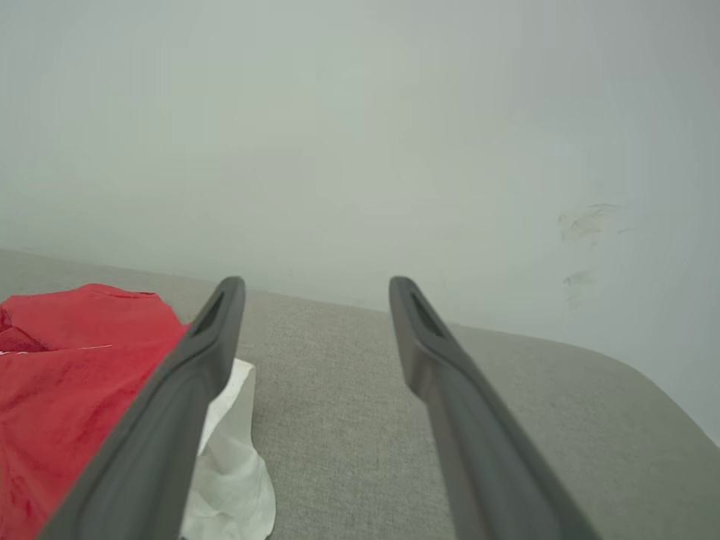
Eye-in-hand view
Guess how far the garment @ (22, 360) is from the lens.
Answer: ~24 cm
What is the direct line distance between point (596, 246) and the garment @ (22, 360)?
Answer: ~74 cm
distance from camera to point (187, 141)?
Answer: ~59 cm
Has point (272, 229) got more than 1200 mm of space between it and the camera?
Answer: no
